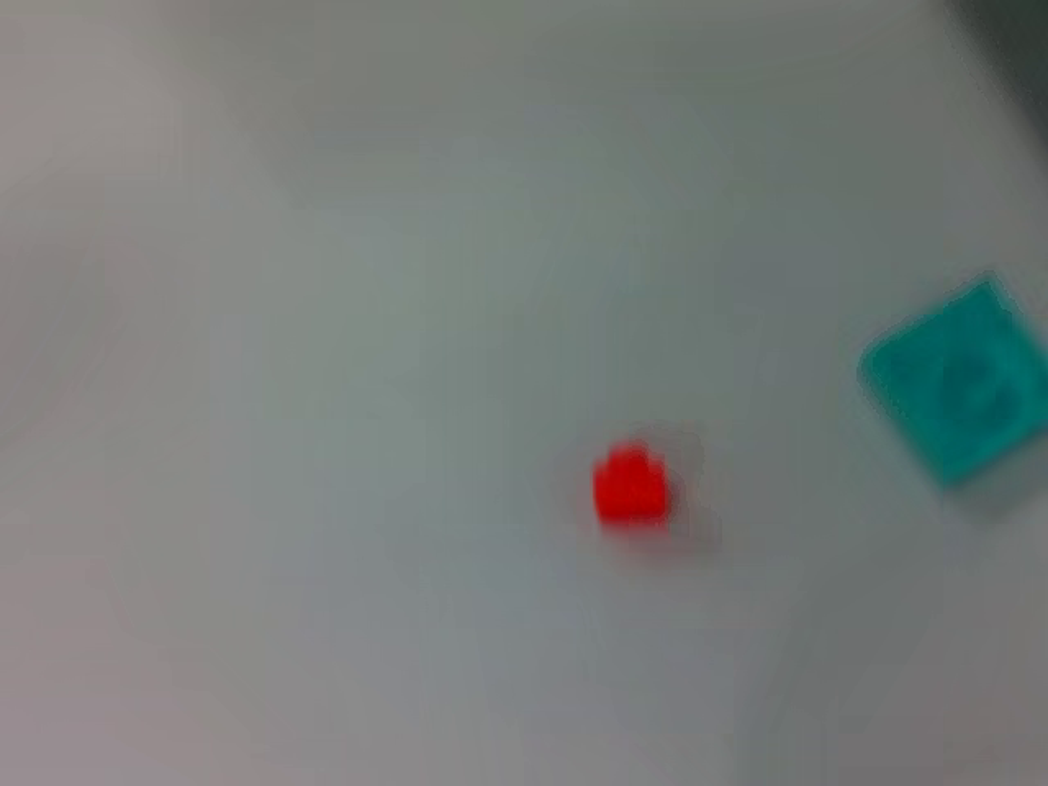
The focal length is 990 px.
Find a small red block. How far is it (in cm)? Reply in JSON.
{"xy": [631, 487], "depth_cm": 22.7}
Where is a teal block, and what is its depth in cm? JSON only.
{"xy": [958, 377], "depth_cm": 22.5}
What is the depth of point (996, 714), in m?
0.212
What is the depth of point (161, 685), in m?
0.239
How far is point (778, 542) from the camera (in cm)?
23.0
